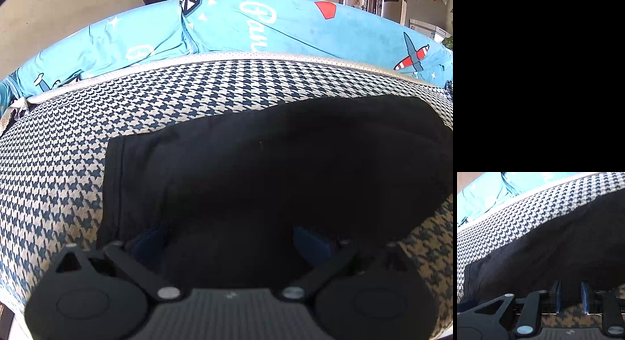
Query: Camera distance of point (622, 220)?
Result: 21 cm
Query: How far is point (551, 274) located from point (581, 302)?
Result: 7 cm
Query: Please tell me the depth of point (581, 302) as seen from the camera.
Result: 19 cm
